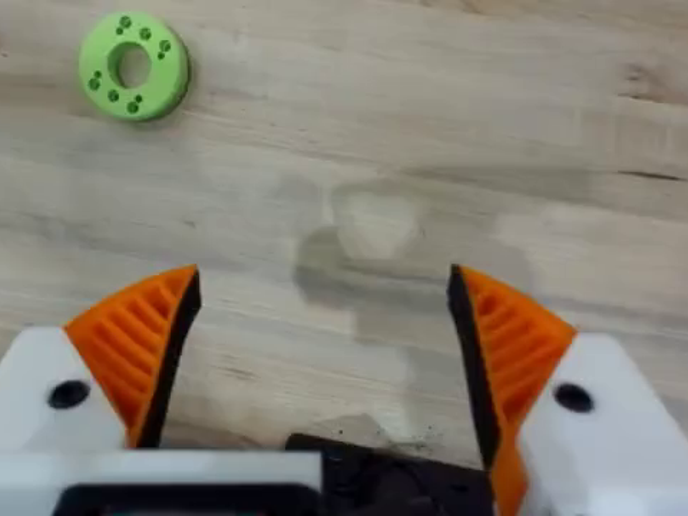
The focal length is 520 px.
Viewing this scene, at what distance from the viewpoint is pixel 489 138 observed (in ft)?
1.462

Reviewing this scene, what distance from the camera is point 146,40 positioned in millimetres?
424

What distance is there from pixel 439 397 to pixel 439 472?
6.4cm

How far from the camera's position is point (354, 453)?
0.470 meters

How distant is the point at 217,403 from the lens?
1.567 feet

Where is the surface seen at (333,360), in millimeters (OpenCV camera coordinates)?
(-10, 92, 470)

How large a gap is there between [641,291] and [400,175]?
0.739 ft

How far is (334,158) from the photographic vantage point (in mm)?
450

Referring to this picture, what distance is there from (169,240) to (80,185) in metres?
0.094

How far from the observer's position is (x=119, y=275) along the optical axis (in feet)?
1.529

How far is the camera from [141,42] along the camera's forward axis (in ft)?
1.388

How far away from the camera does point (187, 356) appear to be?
1.551ft

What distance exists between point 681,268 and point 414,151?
0.797ft

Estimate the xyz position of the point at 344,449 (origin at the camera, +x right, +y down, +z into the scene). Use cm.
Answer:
(0.0, 17.1, 47.1)

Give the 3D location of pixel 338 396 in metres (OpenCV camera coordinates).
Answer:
(-0.005, 0.124, 0.474)

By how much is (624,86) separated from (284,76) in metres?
0.279

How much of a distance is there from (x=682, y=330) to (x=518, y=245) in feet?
0.511

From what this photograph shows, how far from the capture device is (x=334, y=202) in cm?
45.5
